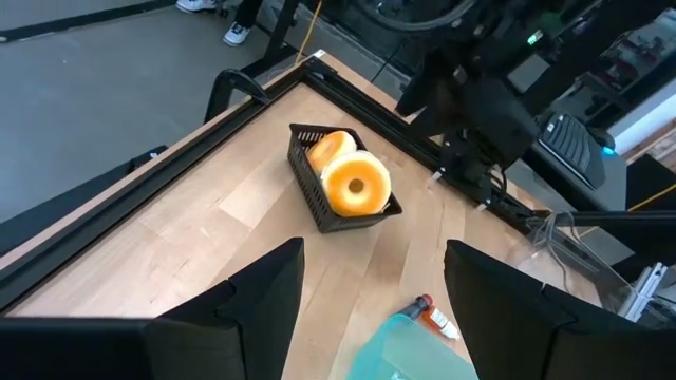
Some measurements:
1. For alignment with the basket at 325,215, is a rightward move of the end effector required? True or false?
false
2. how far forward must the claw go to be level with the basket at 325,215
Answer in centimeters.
28
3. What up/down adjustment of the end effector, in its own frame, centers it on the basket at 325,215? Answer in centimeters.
down by 11
